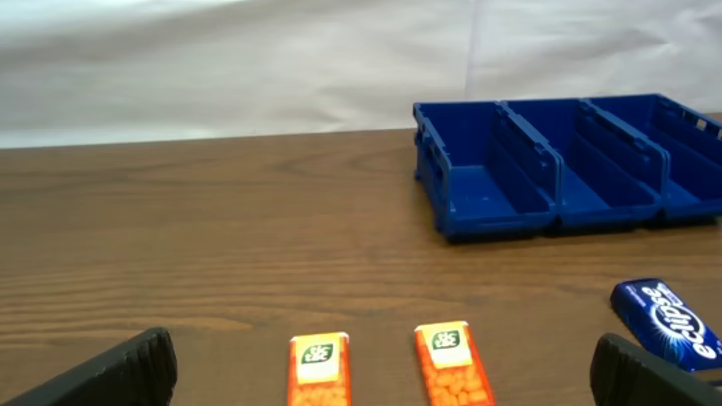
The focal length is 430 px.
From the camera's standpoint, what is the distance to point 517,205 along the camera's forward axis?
426 millimetres

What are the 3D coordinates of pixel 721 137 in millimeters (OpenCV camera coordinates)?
(350, -63, 404)

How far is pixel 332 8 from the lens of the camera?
52.5cm

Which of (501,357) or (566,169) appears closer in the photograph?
(501,357)

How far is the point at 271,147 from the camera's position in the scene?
22.76 inches

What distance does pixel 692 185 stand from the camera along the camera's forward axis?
0.44m

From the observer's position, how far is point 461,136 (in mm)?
491

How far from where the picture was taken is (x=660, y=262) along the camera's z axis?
1.201 ft

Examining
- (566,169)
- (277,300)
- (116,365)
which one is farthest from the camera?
(566,169)

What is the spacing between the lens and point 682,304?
29.0 centimetres

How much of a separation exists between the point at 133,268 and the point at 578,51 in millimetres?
592

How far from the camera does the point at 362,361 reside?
29.0 centimetres

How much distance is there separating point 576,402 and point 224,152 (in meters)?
0.48

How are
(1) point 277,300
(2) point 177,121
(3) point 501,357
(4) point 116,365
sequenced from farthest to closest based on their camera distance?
(2) point 177,121 → (1) point 277,300 → (3) point 501,357 → (4) point 116,365

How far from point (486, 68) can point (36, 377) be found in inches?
22.15

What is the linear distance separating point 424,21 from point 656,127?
0.986 feet

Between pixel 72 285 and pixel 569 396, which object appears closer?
pixel 569 396

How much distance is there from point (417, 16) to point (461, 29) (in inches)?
2.38

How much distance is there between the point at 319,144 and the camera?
0.58 meters

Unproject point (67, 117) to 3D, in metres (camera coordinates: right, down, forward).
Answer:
(-0.388, -0.113, 0.578)

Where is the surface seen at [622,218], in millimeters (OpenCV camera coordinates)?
(237, 14, 381)

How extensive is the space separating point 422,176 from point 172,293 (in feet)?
0.85
